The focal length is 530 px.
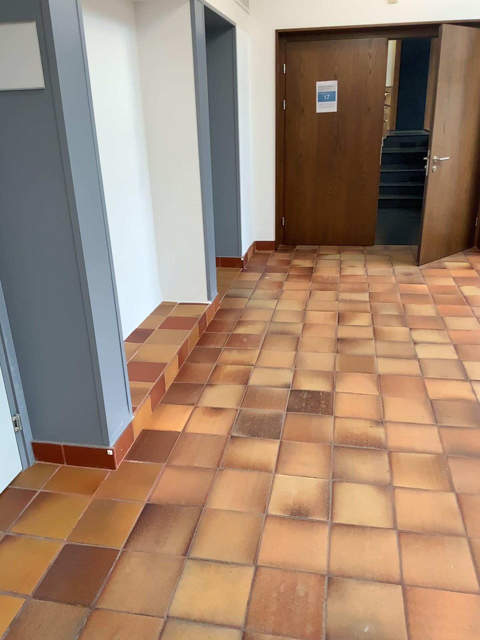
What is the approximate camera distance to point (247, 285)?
4.81 m

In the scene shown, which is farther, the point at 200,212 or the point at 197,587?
the point at 200,212

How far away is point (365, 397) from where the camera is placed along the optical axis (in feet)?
9.55

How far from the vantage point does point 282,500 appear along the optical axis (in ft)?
7.12

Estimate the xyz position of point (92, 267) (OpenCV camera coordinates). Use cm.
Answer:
(-60, -19, 218)

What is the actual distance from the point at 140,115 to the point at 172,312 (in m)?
1.39

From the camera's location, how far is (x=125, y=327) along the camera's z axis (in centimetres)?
357

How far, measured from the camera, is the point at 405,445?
2.49 metres

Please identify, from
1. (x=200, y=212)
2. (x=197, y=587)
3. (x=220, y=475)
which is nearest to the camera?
(x=197, y=587)

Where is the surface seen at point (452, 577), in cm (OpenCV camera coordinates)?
(72, 89, 179)

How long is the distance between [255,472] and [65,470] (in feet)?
2.79

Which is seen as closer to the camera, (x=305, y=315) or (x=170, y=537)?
(x=170, y=537)

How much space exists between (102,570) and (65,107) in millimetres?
1643

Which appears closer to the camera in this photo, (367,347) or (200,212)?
(367,347)

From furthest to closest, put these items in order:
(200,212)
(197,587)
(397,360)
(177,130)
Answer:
(200,212) > (177,130) > (397,360) > (197,587)

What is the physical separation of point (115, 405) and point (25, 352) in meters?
0.45

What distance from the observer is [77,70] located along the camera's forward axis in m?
1.96

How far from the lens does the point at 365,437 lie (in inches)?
101

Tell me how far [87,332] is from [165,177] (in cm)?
189

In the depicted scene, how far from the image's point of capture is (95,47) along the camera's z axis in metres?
2.94

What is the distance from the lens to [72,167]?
77.9 inches

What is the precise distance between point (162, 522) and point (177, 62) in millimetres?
2867

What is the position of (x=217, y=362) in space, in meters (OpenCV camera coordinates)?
(-0.14, 0.31, 3.38)
